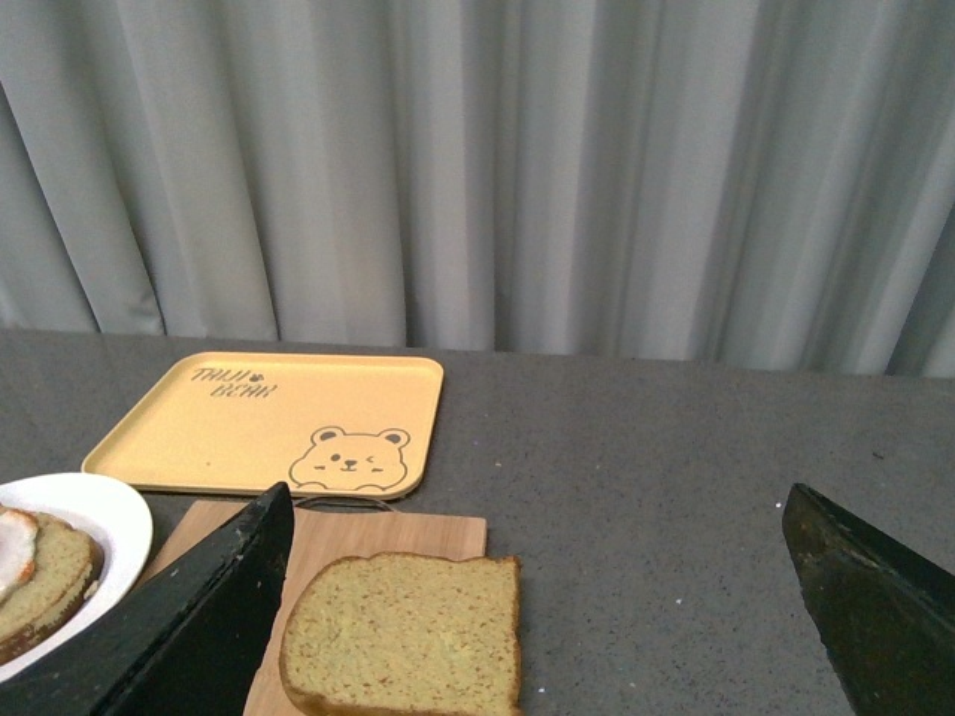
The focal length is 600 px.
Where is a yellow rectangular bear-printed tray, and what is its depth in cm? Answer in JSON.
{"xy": [226, 425], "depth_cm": 59.8}
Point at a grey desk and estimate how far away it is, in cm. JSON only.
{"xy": [657, 464], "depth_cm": 54.8}
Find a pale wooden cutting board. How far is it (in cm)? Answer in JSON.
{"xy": [391, 531], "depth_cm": 46.0}
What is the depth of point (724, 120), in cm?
58.2
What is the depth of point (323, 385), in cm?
66.4
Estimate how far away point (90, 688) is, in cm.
5.9
